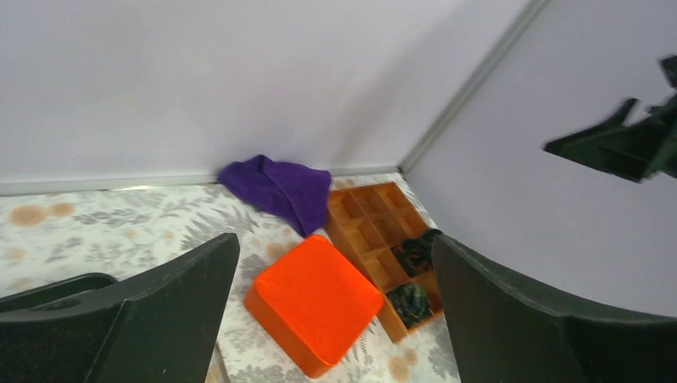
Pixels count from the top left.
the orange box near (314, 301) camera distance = 565 mm
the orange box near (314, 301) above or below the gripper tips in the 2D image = below
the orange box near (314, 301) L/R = left
